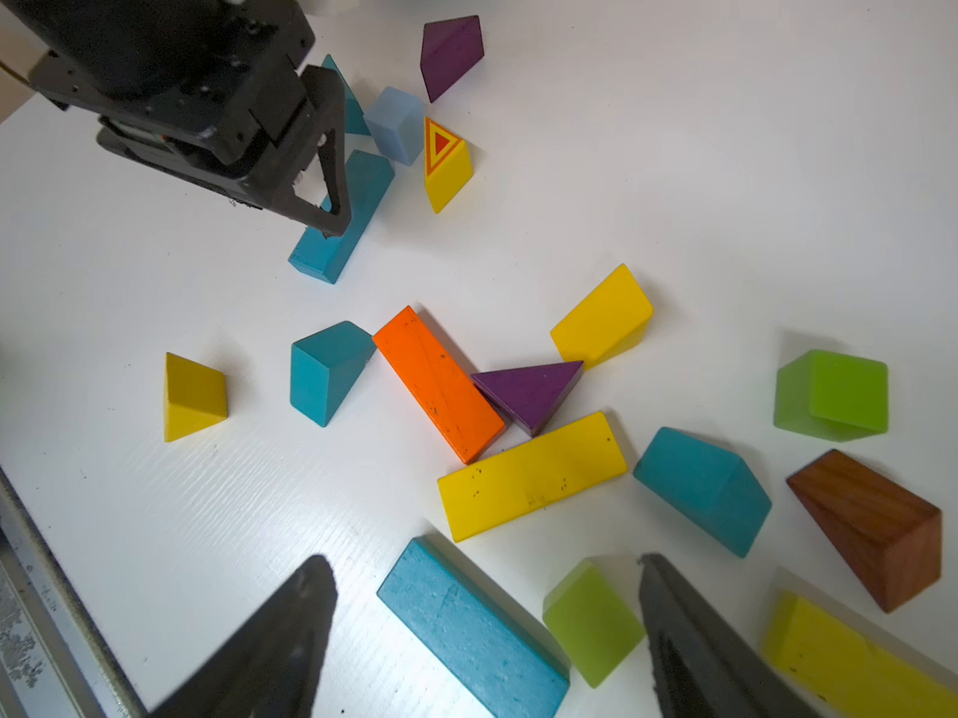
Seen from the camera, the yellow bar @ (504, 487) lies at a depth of 200 mm.
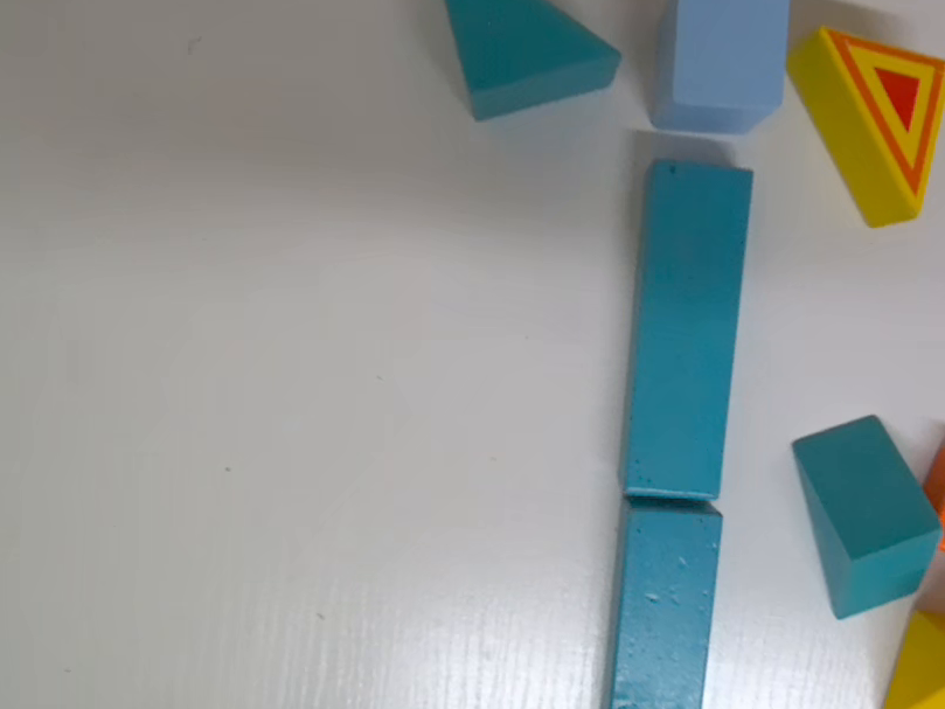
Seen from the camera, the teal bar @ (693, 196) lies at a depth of 220 mm.
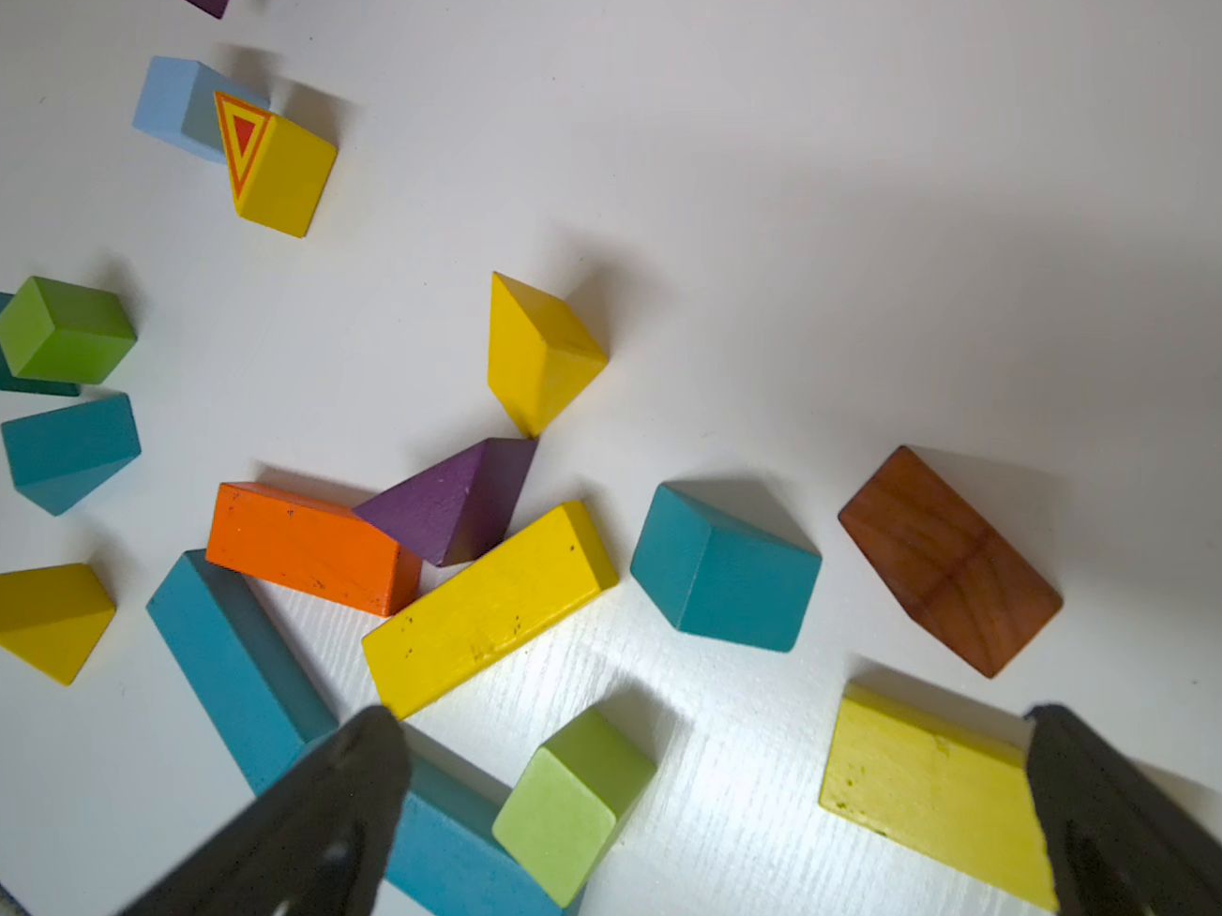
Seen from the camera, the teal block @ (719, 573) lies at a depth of 177 mm.
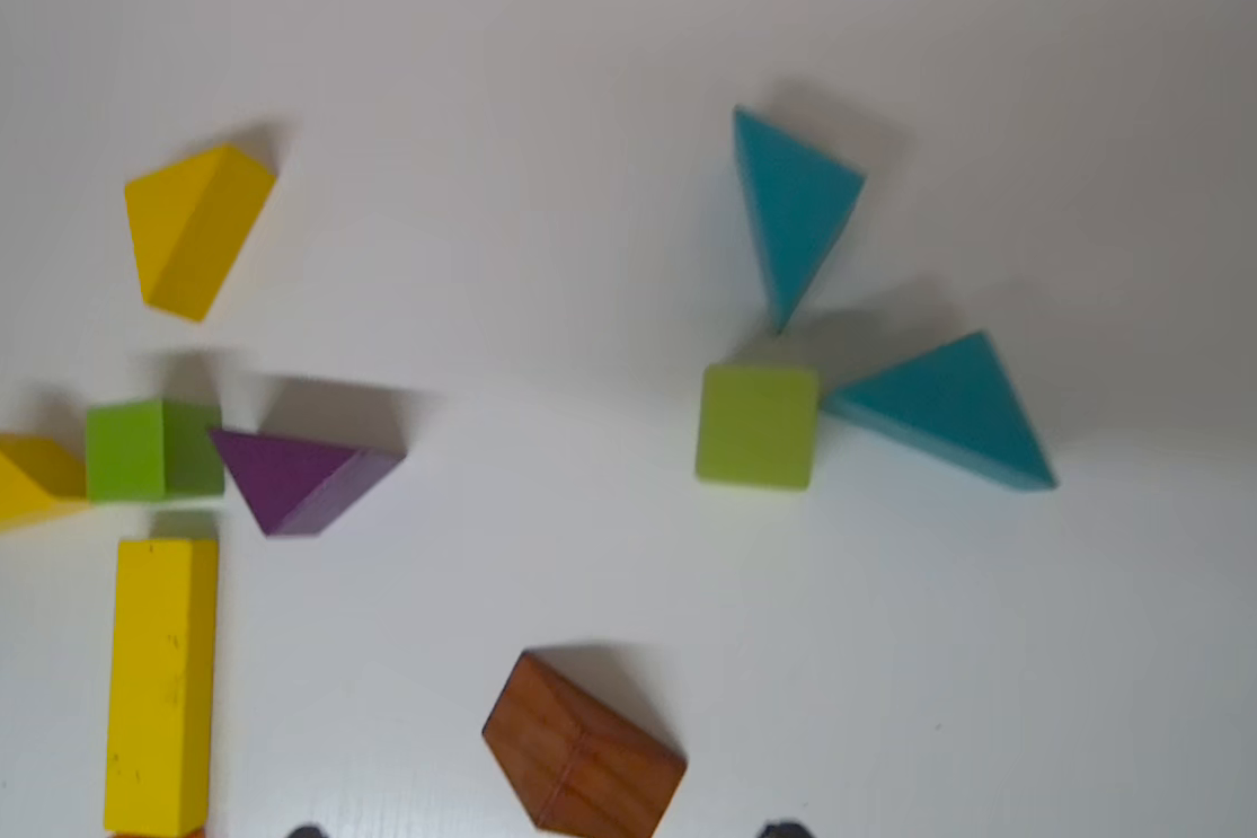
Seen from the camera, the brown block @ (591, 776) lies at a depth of 207 mm.
